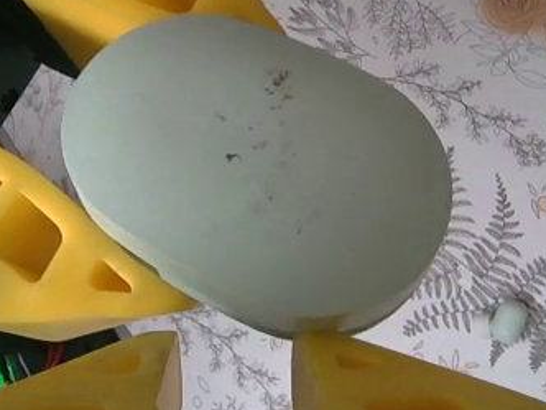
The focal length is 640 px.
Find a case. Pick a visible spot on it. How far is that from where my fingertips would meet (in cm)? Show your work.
Where the fingertips would meet: pixel (236, 358), depth ≈ 9.3 cm
Case: pixel (508, 321), depth ≈ 31.3 cm
Ahead = object depth - fingertip depth = 31.3 - 9.3 = 22.0 cm
Right of the fingertips ≈ 13.7 cm
Down from the fingertips ≈ 6.7 cm
Straight-line distance = √(ahead² + right² + down²) = √(22.0² + 13.7² + 6.7²) = 26.8 cm
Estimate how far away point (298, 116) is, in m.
0.092
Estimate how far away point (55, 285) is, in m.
0.100
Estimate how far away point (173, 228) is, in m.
0.090
